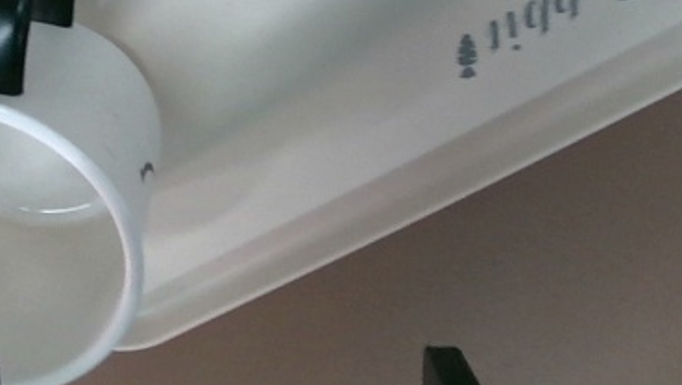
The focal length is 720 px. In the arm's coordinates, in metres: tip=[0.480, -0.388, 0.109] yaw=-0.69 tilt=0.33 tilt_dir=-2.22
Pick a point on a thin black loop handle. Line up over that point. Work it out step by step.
Thin black loop handle: at (13, 8)
Where the gripper would land: (227, 140)
Gap right in the image ≈ -0.048 m
Gap up in the image ≈ 0.073 m
Image right, in the arm's axes = (cos(yaw), sin(yaw)) = (cos(-0.69), sin(-0.69)) = (0.771, -0.637)
Image up, in the arm's axes = (-sin(yaw), cos(yaw)) = (0.637, 0.771)
Move = gap right × image right + gap up × image up = -0.048 × (0.771, -0.637) + 0.073 × (0.637, 0.771) = (0.009, 0.087) m
New position = tip + move = (0.480, -0.388) + (0.009, 0.087) = (0.489, -0.301) m
Distance to move = √(0.009² + 0.087²) = 0.087 m
Lined up before the move (within 0.02 m)? 0.087 ≥ 0.02, so no
